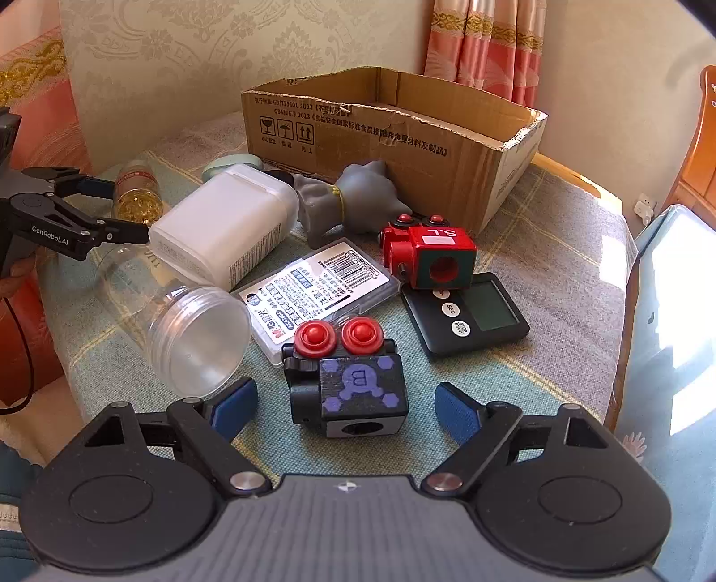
Camera distance of the black cube toy at 354,394? Use centimeters.
13.1
Estimate how far from the lens the spot at 486,344 is. Use centimeters.
17.2
depth from camera for the spot at 379,503
Use centimeters.
5.1
How far away from the viewer does the spot at 554,81 sit? Use centimeters.
89.2
I need to know: is the spot at 351,164 nearer the camera than the spot at 299,439 is? Yes or no?
no
Could you estimate how far the spot at 338,481 is from the camera? Use centimeters.
5.7
